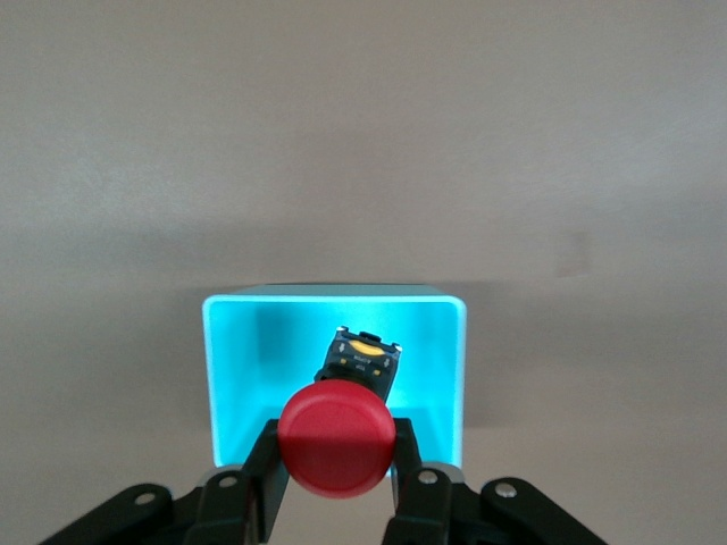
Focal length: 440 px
Q: The spot at pixel (81, 527) and the cyan bin at (335, 298): which is further from the camera? Answer in JSON.
A: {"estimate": "cyan bin at (335, 298)"}
Q: For the red button at (337, 436) and the spot at pixel (161, 466), which is farther from the camera? Answer in JSON.
A: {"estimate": "spot at pixel (161, 466)"}
Q: Quick sanity check: the spot at pixel (75, 139) more than 10 cm out from the camera? Answer in JSON.
A: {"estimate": true}
Q: Where along the depth axis is the spot at pixel (501, 189), counting from the camera? Measure in cm. Answer in JSON.
A: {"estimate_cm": 29.3}
Q: Depth reading at the spot at pixel (303, 232)? Measure in cm. Answer in JSON.
A: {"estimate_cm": 30.2}
Q: For the log: distance between the cyan bin at (335, 298) and the red button at (337, 436)? Measure in cm. Answer in JSON.
A: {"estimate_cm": 10.9}
Q: i need the depth for the spot at pixel (166, 22)
Measure in cm. Answer in JSON.
A: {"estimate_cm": 28.0}
